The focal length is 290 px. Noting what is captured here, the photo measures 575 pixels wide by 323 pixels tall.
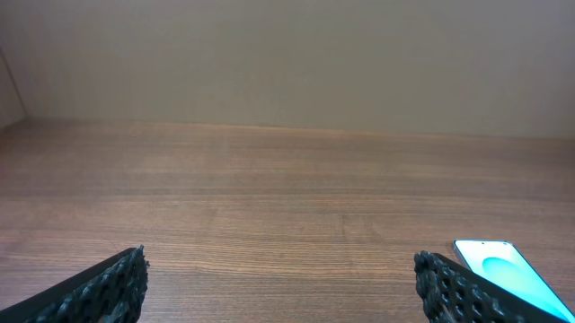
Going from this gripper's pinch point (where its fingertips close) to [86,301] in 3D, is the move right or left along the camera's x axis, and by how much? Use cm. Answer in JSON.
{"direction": "left", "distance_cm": 4.7}

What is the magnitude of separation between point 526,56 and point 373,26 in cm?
31.0

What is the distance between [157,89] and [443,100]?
60.0 cm

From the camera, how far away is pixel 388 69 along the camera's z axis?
0.577 m

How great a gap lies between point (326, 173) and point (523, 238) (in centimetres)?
27.2

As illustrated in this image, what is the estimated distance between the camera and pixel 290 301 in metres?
0.275

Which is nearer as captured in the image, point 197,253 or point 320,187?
point 197,253

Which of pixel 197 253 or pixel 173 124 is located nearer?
pixel 197 253

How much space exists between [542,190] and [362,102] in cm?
33.9

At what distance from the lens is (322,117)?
63.4cm

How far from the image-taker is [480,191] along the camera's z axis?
44.8 centimetres

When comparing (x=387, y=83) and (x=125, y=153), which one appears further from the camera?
(x=387, y=83)

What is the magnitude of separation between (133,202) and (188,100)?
0.954 feet

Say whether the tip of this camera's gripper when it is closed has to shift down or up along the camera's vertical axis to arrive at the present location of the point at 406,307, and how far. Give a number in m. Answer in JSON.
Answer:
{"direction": "down", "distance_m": 0.104}

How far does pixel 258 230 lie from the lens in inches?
14.12

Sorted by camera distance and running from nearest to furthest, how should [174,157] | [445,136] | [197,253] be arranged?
[197,253] < [174,157] < [445,136]

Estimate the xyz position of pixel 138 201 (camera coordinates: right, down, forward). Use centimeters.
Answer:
(-20.5, 5.3, 39.9)

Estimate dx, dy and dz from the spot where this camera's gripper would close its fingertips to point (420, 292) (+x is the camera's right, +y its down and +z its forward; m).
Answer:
(0.047, 0.012, 0.005)

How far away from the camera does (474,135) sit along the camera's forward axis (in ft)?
2.099

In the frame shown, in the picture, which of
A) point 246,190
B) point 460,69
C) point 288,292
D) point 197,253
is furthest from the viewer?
point 460,69

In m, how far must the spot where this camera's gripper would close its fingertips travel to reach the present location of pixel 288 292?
0.210

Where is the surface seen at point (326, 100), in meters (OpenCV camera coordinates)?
(0.081, -0.130, 0.613)

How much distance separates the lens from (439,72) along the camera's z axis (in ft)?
1.898

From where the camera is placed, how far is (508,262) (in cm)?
31.8

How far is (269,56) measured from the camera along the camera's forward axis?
0.570m

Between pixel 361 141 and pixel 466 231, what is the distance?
0.270 metres

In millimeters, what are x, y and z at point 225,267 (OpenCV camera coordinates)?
(-65, 111, 306)
